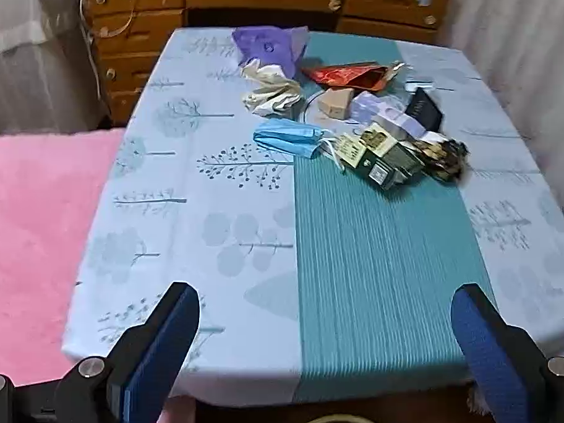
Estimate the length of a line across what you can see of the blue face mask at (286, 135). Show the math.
Real size ≈ 9.7 cm
Edges: (255, 128), (319, 144)
Size in the image = √((319 - 255)² + (144 - 128)²) = 66 px
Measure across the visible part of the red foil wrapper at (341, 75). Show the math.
Real size ≈ 15.7 cm
Edges: (306, 74), (392, 78)
Size in the image = √((392 - 306)² + (78 - 74)²) = 86 px
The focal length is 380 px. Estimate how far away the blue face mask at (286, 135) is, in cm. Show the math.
Depth = focal length × real size / size in the image = 380 × 9.7 / 66 = 55.8 cm
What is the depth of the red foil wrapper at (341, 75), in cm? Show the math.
Depth = focal length × real size / size in the image = 380 × 15.7 / 86 = 69.4 cm
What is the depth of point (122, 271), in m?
0.387
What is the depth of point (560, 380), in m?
0.064
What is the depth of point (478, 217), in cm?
51.3
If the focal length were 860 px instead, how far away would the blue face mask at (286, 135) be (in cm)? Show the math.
Depth = focal length × real size / size in the image = 860 × 9.7 / 66 = 126.4 cm
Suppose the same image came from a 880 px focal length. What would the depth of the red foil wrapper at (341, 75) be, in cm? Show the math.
Depth = focal length × real size / size in the image = 880 × 15.7 / 86 = 160.7 cm
